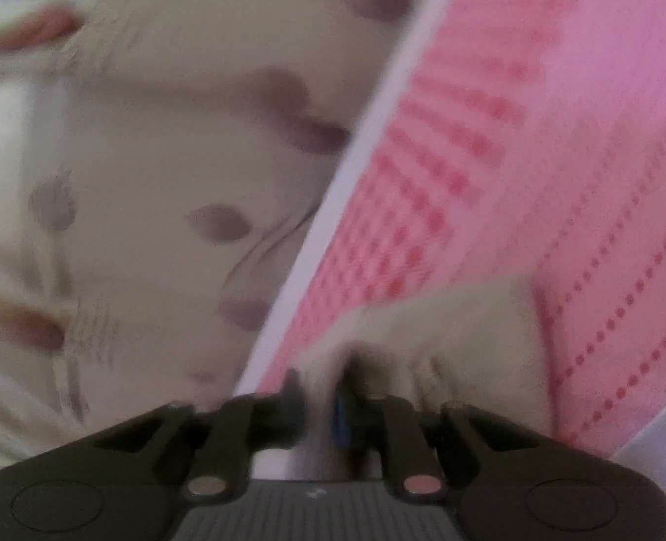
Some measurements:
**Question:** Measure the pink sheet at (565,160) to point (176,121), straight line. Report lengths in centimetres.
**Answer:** 34.8 cm.

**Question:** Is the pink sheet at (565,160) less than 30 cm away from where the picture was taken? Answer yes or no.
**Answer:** Yes.

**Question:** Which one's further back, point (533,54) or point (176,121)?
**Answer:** Point (176,121).

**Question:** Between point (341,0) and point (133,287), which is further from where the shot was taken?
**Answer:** Point (133,287).

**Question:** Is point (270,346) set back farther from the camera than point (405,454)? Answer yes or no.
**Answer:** Yes.

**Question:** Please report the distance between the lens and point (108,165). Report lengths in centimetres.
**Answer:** 34.1 cm.

